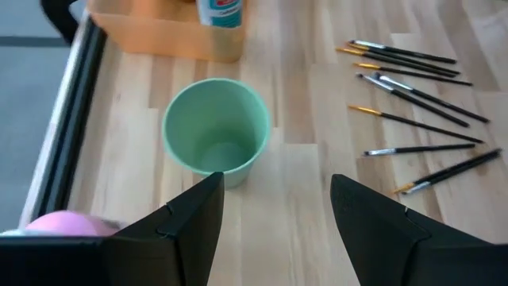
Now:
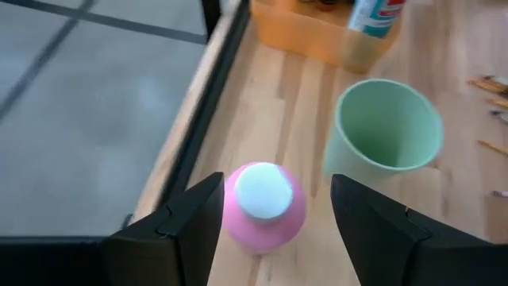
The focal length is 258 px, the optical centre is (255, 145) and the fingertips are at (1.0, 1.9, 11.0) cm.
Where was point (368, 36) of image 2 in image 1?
[219, 27]
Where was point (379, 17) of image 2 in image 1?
[219, 6]
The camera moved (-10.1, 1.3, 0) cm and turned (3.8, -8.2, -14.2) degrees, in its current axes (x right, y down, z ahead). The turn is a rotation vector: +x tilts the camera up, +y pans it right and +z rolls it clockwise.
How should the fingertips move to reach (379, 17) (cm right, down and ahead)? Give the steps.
In image 1: (219, 6)
Lens distortion: small
Without the rotation = (219, 6) rotated by (-3.8, 8.2, 14.2) degrees = (288, 27)
Shift in x = 288 − 379 = -91 px
Pixels from centre = 288 − 255 = 33 px
Depth = (focal length × move right − pixels from centre × move ahead) ÷ shift = (258 × (-10.1) − 33 × 0) ÷ (-91) = (-2605.8 − 0) ÷ (-91) = -2605.8 ÷ (-91) = 28.6 cm
Right of the camera ≈ 14.0 cm
Down from the camera ≈ -14.3 cm
Offset = (right, down, depth) − fingertips = (14.0, -14.3, 28.6) − (1.0, 1.9, 11.0) = (13.0, -16.2, 17.6) cm
Between the fingers? no
